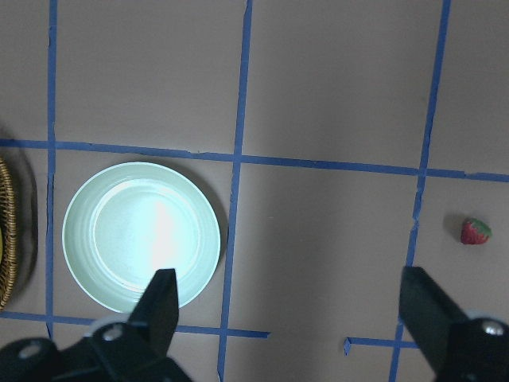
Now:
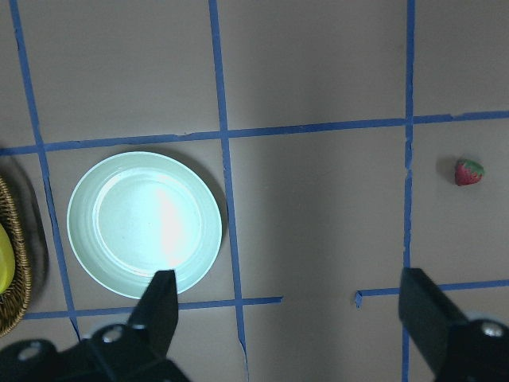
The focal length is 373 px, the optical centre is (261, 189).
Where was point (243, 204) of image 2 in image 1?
[245, 231]
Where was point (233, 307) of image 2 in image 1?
[217, 336]
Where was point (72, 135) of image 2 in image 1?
[85, 137]
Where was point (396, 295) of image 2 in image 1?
[385, 347]
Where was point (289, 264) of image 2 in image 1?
[282, 300]
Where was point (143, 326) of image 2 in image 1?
on the gripper
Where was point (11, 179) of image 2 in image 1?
[15, 171]
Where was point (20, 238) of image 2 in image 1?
[12, 232]
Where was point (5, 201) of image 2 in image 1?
[5, 193]
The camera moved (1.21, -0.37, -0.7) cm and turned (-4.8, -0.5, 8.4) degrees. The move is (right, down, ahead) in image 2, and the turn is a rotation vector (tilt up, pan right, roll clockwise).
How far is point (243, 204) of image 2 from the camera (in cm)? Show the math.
Match in image 1: (245, 231)
Lens distortion: small
With the camera's turn undone = (245, 231) rotated by (4.8, 0.5, -8.4) degrees = (252, 201)
Disparity in x = 252 - 243 = 9 px, too small to triangulate
Estimated depth ≈ 49.5 cm
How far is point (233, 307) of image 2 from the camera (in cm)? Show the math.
Match in image 1: (217, 336)
Lens distortion: small
With the camera's turn undone = (217, 336) rotated by (4.8, 0.5, -8.4) degrees = (241, 305)
Disparity in x = 241 - 233 = 8 px, too small to triangulate
Estimated depth ≈ 52.8 cm
